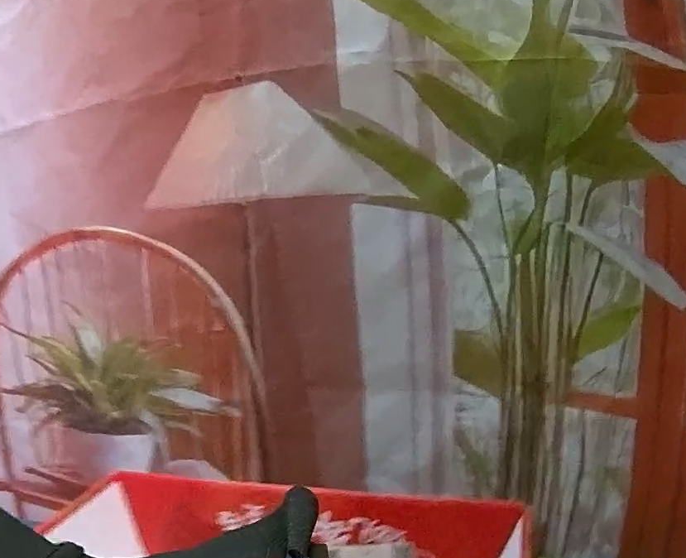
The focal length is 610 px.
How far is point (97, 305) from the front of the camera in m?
0.688

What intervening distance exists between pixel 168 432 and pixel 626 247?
53.8cm

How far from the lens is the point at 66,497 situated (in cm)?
74.9

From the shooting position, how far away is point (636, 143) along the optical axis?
525 millimetres

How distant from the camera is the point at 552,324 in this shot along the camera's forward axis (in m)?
0.567

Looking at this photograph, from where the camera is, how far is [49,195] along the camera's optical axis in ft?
2.240

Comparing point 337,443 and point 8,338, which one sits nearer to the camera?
point 337,443

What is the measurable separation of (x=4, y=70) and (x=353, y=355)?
56.4 centimetres

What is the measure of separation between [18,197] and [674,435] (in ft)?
2.593

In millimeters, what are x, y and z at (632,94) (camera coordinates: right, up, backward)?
(268, 183, -518)

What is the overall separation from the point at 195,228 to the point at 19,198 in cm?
25.3

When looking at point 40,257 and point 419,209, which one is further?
point 40,257

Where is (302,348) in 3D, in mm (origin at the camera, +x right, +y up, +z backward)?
(-42, -71, -638)

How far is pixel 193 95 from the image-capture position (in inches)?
24.42

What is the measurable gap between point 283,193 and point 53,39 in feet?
1.167

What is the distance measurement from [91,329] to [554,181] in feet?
1.756

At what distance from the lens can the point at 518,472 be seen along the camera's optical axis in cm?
59.6

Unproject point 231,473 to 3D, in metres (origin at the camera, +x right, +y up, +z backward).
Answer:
(-0.129, -0.222, -0.683)

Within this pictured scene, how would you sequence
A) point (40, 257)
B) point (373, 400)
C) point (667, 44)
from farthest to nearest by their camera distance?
point (40, 257)
point (373, 400)
point (667, 44)

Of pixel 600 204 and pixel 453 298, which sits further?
pixel 453 298

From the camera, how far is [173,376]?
676 mm

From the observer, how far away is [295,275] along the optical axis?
0.626 metres

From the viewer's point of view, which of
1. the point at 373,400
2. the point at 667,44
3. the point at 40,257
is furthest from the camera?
the point at 40,257
